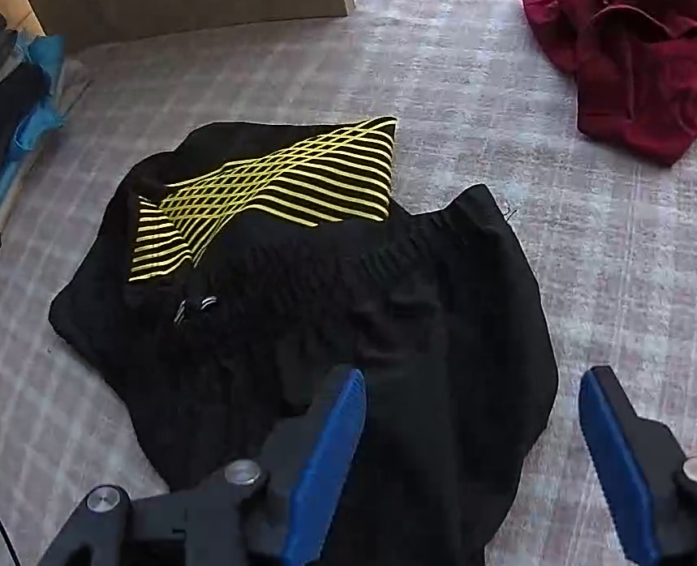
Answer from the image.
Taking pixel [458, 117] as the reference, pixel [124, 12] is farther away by 220 mm.
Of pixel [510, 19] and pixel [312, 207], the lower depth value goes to pixel [312, 207].
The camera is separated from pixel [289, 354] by 250 mm.
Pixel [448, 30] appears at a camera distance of 337 mm.
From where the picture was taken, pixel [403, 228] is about 258 mm away.
